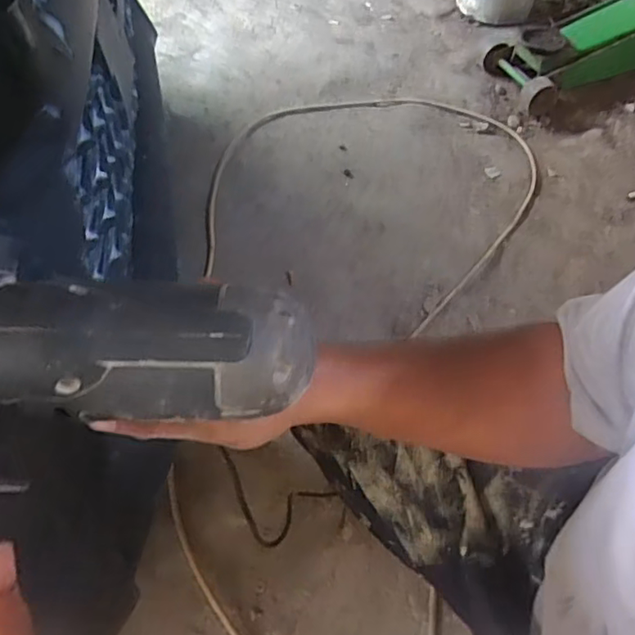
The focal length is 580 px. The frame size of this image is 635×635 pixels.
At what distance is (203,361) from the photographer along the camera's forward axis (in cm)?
23.7

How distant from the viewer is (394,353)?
37.7 centimetres

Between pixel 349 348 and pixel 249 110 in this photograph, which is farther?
pixel 249 110

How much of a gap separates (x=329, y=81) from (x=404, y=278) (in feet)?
2.02

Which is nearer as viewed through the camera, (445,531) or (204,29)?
(445,531)

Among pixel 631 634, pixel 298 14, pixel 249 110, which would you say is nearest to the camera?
pixel 631 634

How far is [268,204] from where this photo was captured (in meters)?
1.22

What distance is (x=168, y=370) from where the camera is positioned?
0.24 metres

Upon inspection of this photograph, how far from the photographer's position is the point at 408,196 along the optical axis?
4.113 feet

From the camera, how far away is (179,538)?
82.2 cm

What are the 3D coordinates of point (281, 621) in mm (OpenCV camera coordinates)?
(-46, 401, 806)

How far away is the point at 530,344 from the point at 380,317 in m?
0.65

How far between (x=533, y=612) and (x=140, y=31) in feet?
4.34

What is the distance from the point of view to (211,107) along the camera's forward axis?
4.738ft

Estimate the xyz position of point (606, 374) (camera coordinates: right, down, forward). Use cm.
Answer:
(18.6, 3.6, 36.7)

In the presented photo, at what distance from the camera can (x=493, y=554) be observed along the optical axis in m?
0.52

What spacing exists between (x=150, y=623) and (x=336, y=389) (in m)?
0.60

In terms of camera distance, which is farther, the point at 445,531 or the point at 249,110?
the point at 249,110

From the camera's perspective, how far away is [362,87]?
4.695 feet

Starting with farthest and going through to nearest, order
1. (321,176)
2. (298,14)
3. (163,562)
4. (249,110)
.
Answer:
1. (298,14)
2. (249,110)
3. (321,176)
4. (163,562)

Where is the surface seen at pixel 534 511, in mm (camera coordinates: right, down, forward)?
(205, 181, 550)

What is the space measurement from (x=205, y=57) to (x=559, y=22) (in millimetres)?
890

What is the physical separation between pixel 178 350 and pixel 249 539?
680mm
